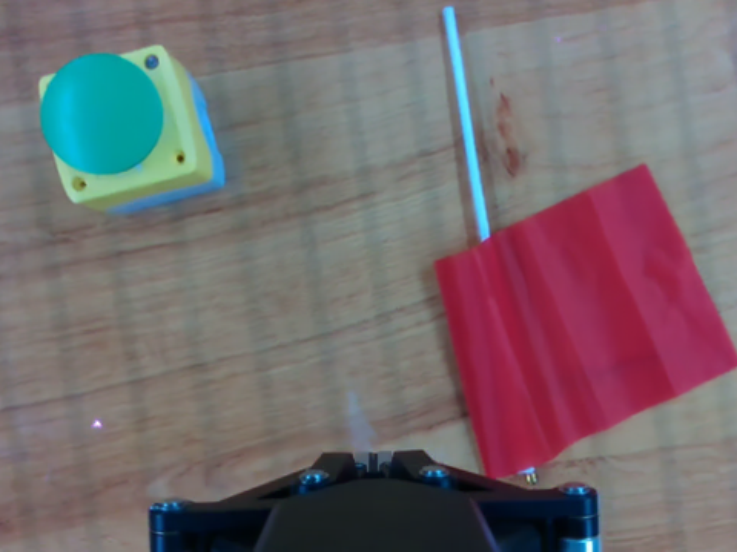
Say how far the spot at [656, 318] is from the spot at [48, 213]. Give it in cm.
The estimated distance from the spot at [48, 213] to the spot at [656, 318] is 38.2 cm.
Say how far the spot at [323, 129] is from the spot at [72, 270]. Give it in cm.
The estimated distance from the spot at [72, 270] to the spot at [323, 129] is 17.9 cm.
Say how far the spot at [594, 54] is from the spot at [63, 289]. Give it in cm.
The estimated distance from the spot at [63, 289] to the spot at [594, 54] is 36.0 cm.
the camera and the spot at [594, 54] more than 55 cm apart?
No
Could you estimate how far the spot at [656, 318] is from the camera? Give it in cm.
Along the camera's viewing axis, the spot at [656, 318] is 42.5 cm out.
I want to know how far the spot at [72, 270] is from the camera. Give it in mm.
The spot at [72, 270] lies at roughly 437 mm from the camera.
